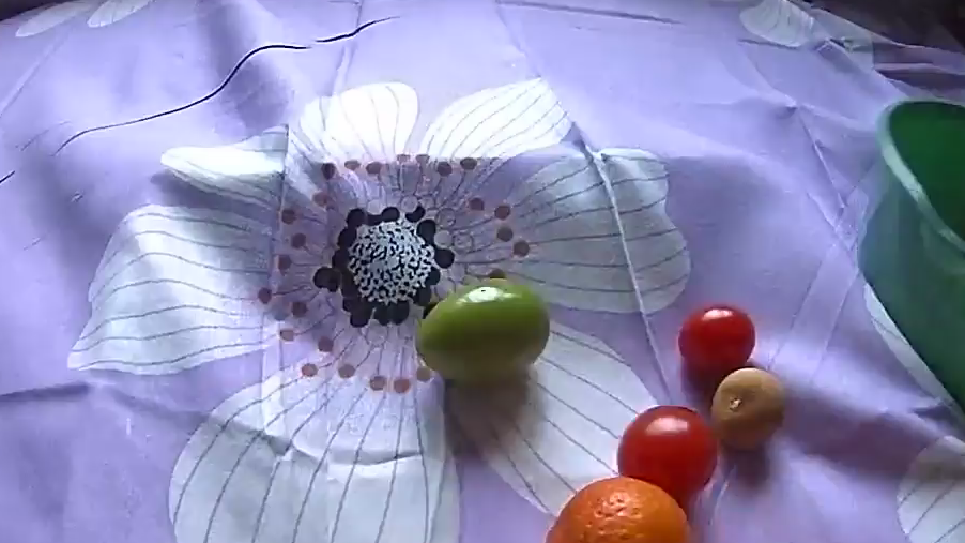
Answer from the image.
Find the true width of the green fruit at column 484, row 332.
around 44 mm
